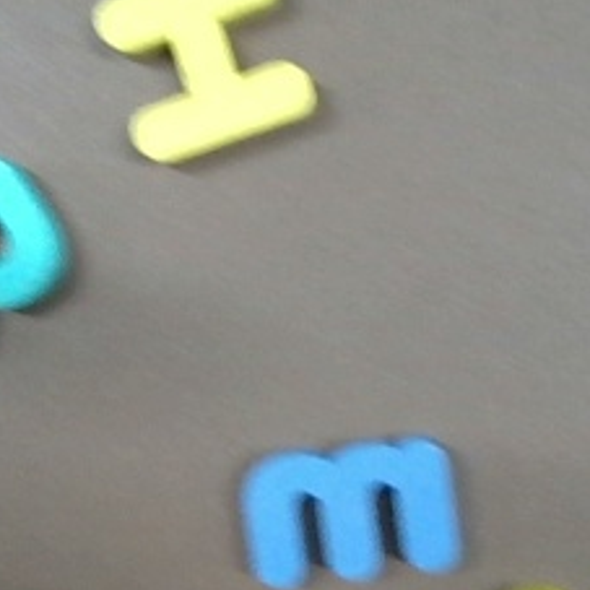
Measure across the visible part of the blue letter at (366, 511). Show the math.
Actual size ≈ 3.7 cm
Opposite edges: (246, 525), (455, 501)
Apparent size = √((455 − 246)² + (525 − 501)²) = 210 px
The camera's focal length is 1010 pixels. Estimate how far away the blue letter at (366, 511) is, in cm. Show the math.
Depth = focal length × actual size / apparent size = 1010 × 3.7 / 210 = 17.8 cm
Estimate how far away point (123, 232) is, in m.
0.187
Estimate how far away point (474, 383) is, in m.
0.183
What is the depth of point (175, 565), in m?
0.191
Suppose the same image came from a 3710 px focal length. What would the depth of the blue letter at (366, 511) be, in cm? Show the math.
Depth = focal length × actual size / apparent size = 3710 × 3.7 / 210 = 65.4 cm
